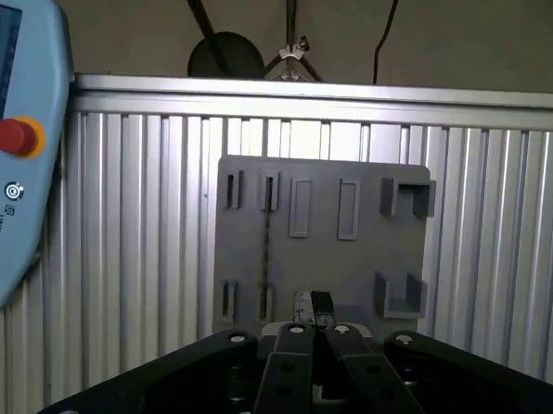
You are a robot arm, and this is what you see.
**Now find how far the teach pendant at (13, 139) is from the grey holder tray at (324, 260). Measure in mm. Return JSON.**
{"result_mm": 293}

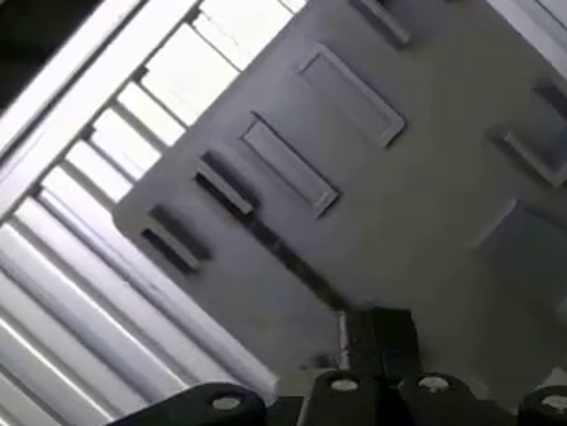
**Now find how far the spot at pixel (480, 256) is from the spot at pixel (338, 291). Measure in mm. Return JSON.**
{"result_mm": 73}

